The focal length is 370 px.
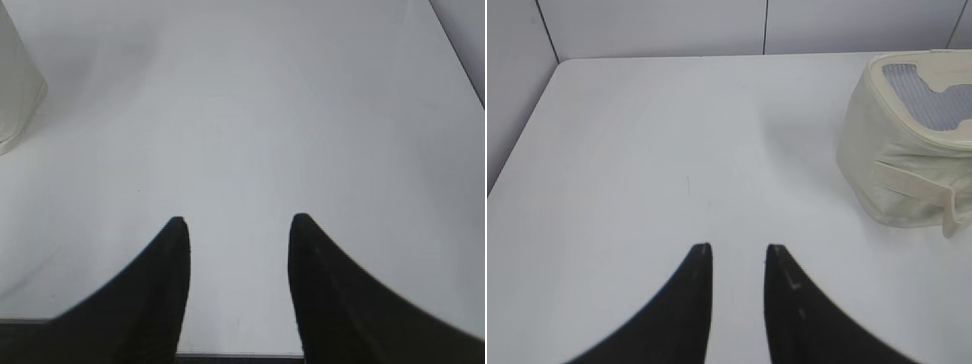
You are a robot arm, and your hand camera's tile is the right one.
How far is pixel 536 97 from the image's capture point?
2.090 ft

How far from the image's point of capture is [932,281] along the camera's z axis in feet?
1.285

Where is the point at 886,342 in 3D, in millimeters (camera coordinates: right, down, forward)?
(146, 160, 348)

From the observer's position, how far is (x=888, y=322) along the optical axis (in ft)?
1.184

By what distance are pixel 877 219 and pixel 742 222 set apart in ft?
0.523

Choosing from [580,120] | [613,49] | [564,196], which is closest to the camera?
[564,196]

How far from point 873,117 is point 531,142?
463mm

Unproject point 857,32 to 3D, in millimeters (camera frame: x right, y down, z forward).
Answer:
(249, -267, 734)

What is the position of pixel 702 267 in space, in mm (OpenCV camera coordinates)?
(-7, 26, 99)

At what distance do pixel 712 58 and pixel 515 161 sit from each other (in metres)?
0.390

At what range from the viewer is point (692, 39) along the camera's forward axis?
0.720 meters

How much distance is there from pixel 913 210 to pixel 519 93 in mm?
580

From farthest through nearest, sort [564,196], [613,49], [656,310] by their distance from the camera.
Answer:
1. [613,49]
2. [564,196]
3. [656,310]

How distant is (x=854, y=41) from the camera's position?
0.747m

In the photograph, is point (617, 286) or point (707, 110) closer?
point (617, 286)

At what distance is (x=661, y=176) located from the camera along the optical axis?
1.625 ft

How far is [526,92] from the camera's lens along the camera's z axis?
0.607 meters

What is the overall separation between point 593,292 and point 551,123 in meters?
0.306

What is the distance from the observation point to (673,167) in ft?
1.663

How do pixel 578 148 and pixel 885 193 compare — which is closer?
pixel 885 193

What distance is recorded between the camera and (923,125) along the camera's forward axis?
358mm

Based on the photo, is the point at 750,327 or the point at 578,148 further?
the point at 578,148

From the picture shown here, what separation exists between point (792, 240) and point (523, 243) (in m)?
0.303
